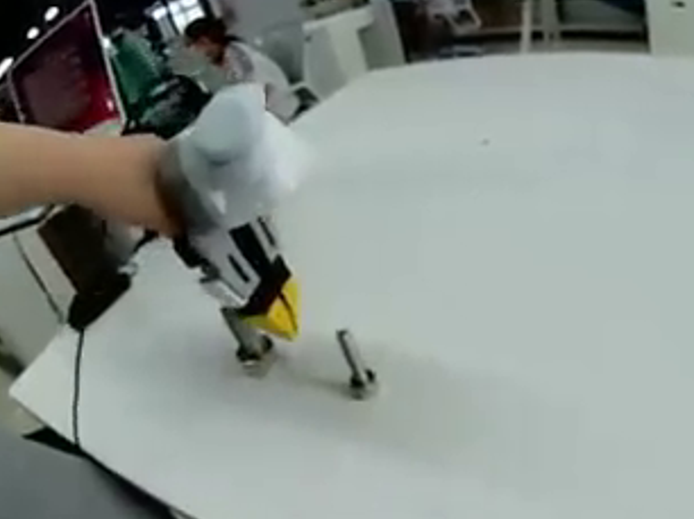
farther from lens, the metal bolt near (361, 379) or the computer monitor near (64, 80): computer monitor
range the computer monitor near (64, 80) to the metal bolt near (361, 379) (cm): 81
